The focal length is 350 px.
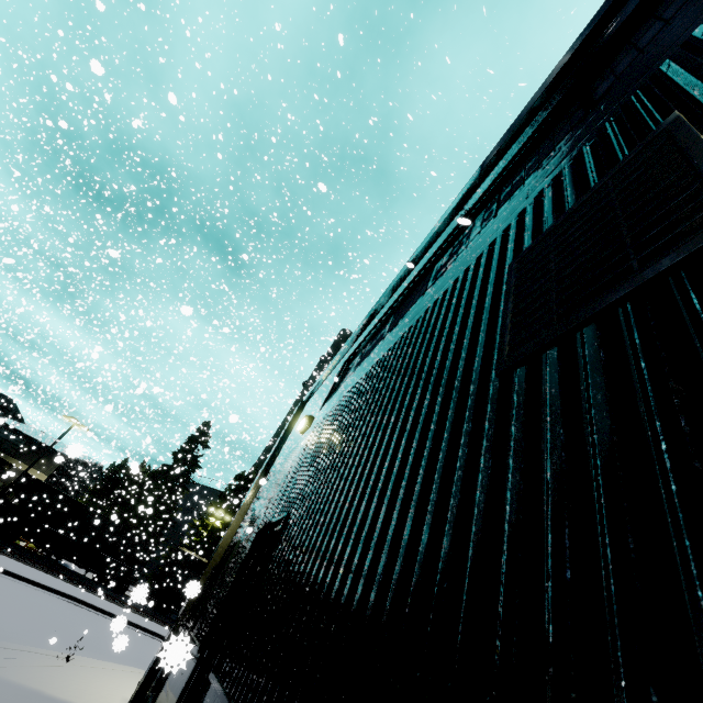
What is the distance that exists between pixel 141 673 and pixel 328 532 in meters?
13.4

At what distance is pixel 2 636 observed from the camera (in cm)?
916

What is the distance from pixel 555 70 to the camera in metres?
4.09

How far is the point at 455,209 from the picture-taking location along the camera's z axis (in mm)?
5488

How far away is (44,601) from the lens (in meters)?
15.8

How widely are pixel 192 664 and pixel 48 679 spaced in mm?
5582

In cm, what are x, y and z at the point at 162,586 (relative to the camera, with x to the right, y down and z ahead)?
(-1660, 2055, 3080)

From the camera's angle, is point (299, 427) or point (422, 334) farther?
point (299, 427)

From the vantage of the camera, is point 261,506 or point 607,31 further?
point 261,506

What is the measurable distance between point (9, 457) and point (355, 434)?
4582 centimetres

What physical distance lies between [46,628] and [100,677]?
16.9 ft

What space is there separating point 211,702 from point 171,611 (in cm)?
4112

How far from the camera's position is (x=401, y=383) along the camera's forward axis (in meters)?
3.12

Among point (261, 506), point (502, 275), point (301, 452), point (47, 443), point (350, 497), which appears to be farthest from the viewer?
point (47, 443)

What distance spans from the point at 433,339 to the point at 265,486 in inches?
278

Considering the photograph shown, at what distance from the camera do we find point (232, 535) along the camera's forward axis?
8.56 meters

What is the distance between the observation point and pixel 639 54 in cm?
284

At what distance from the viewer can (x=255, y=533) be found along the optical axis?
5.81 m

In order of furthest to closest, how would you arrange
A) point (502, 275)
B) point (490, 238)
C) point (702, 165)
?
point (490, 238), point (502, 275), point (702, 165)

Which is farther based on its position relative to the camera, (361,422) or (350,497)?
(361,422)

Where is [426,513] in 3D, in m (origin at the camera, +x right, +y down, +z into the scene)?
(0.35, 0.74, 1.61)

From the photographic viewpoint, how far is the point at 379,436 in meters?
2.84

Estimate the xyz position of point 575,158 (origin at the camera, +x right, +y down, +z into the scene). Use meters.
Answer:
(1.54, -1.33, 2.42)
